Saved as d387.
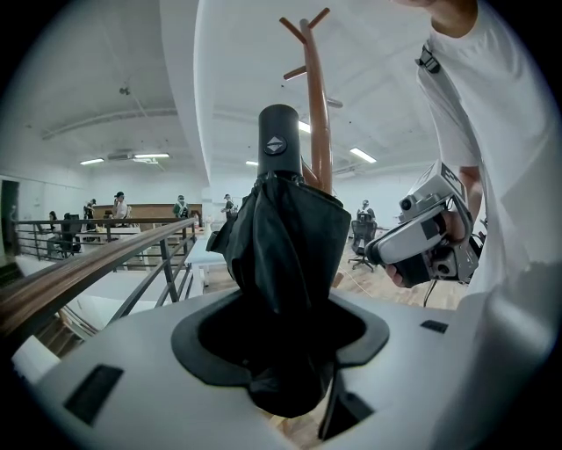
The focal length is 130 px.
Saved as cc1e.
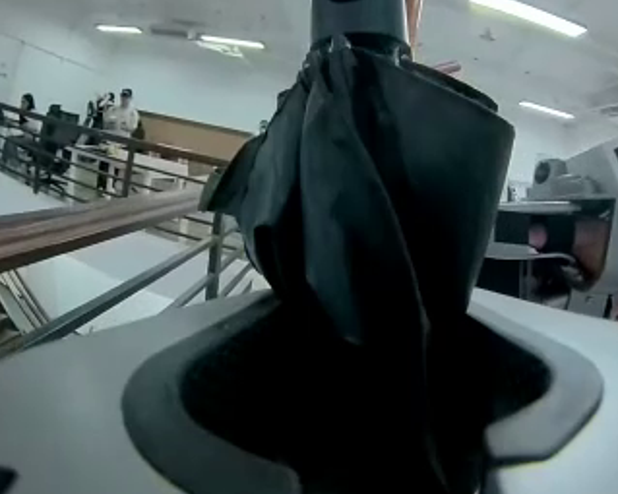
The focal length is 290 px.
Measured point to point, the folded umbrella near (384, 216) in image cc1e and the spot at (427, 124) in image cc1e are 0.1 ft apart.
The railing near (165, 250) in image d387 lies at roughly 2.5 ft from the camera.
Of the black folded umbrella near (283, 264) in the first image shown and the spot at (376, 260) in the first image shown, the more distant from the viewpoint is the spot at (376, 260) in the first image shown.
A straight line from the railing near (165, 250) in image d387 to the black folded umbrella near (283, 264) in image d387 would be 3.7 ft long.
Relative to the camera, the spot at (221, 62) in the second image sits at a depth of 19.5 ft.
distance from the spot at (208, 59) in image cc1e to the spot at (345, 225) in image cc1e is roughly 25.1 ft
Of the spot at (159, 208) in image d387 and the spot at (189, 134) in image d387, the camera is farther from the spot at (159, 208) in image d387.
